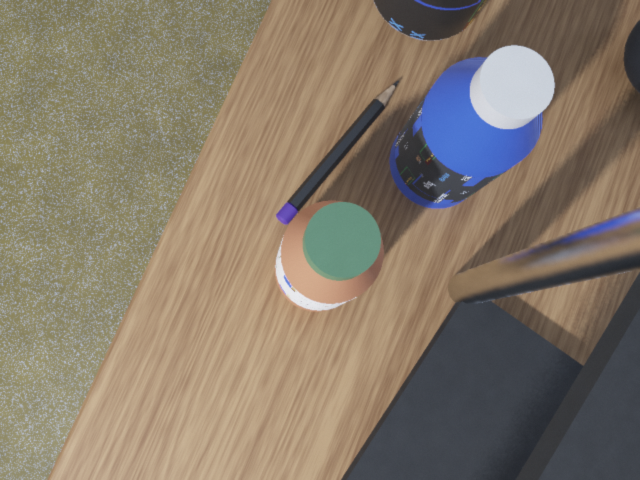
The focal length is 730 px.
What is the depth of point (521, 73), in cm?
28.4
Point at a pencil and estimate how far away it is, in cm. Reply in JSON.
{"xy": [334, 157], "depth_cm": 39.2}
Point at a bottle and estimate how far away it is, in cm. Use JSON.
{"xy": [472, 126], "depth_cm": 30.1}
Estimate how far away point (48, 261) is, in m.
1.173
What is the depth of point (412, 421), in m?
0.370
